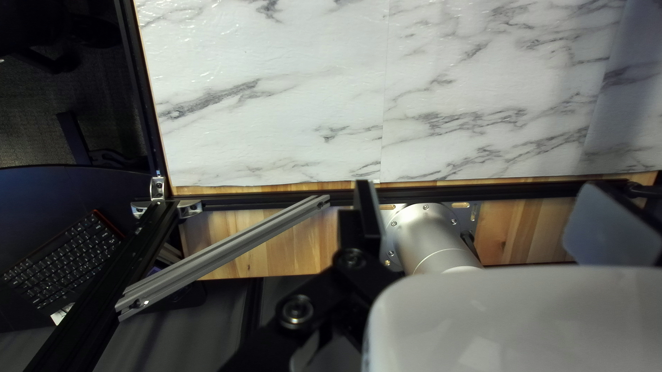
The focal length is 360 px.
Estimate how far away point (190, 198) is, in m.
0.53
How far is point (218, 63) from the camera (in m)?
0.46
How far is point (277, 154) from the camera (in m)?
0.52
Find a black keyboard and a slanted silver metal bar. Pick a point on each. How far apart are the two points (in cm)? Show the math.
Black keyboard: at (49, 278), depth ≈ 78.5 cm
Slanted silver metal bar: at (162, 283), depth ≈ 37.0 cm
Difference across the image ≈ 43.8 cm
Depth difference = 78.5 − 37.0 = 41.5 cm
Distance = √(difference across the image² + depth difference²) = √(43.8² + 41.5²) = 60.3 cm
